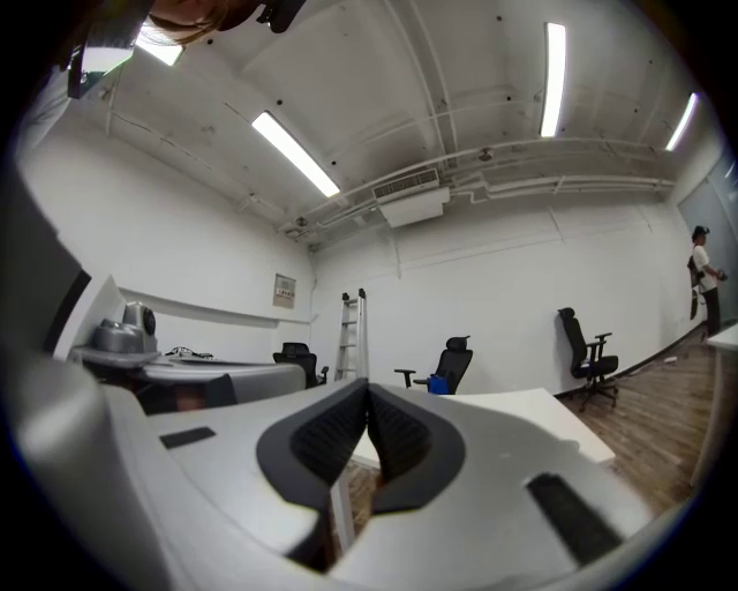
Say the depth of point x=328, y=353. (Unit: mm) Point x=328, y=353 sits 3043 millimetres from the camera.
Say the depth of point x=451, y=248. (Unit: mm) Point x=451, y=248 sits 2509 millimetres from the camera.
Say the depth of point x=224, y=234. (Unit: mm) Point x=224, y=234 sits 1999 millimetres from the camera.
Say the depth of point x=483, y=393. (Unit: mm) Point x=483, y=393 sits 1848 millimetres from the camera.
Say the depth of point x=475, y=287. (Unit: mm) Point x=475, y=287 sits 2229 millimetres from the camera.
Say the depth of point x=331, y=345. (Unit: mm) Point x=331, y=345 sits 3050 millimetres from the camera.
